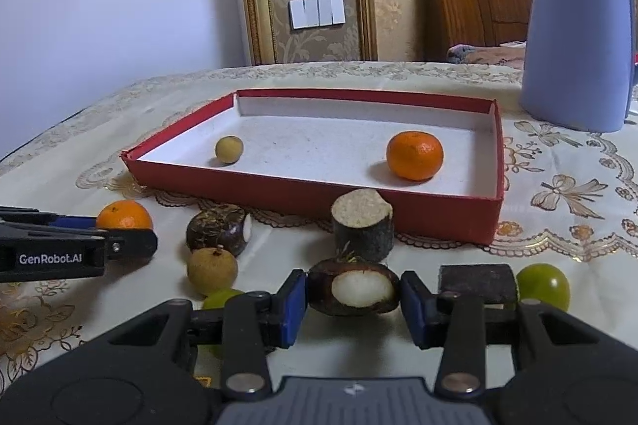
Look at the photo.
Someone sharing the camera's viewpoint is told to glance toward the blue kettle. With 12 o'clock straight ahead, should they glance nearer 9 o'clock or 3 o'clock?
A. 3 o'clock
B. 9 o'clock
A
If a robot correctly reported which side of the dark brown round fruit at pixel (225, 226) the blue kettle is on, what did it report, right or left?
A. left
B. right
B
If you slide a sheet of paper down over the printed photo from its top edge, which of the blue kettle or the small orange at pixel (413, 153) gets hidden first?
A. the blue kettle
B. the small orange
A
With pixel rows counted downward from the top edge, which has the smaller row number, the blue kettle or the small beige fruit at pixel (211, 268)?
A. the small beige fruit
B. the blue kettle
B
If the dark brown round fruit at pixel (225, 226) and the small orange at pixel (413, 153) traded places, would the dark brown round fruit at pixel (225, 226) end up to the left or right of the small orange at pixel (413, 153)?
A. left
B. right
B
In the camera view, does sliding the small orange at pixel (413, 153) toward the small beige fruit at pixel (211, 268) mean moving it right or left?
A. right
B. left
B
